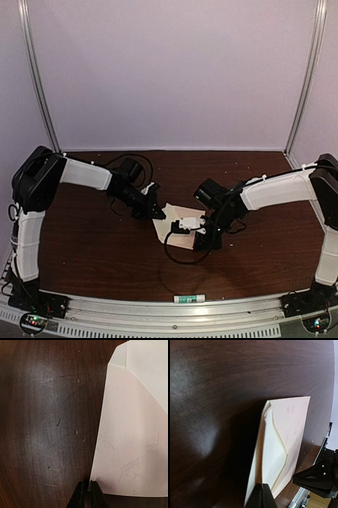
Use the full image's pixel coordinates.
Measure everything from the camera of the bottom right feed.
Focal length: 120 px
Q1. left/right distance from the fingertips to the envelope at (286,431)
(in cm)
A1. 2.8 to the right

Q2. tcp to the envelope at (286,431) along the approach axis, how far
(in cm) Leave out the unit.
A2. 5.8

